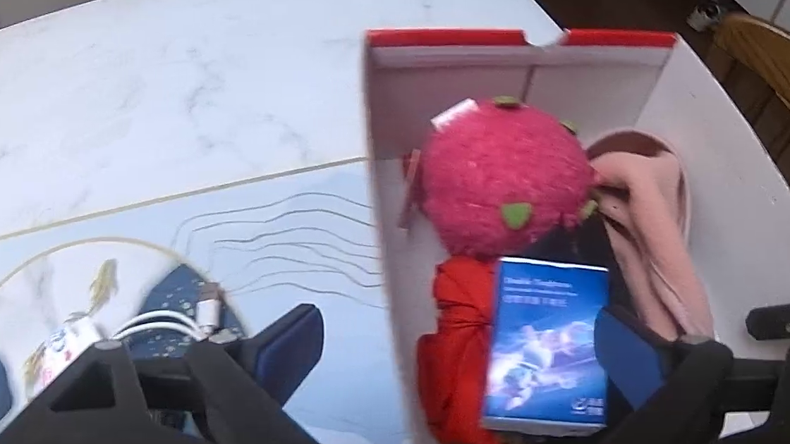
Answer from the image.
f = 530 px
To grasp the fuzzy pink plush toy, what opening width is needed (millimeters)?
It measures about 86 mm.
Work out how far the red-rimmed white cardboard box is from the camera's viewpoint. Use millimeters.
About 264 mm from the camera.
how far the red-rimmed white cardboard box at pixel (754, 246) from the fuzzy pink plush toy at pixel (507, 173)
Use millimeters.
My estimate is 149 mm.
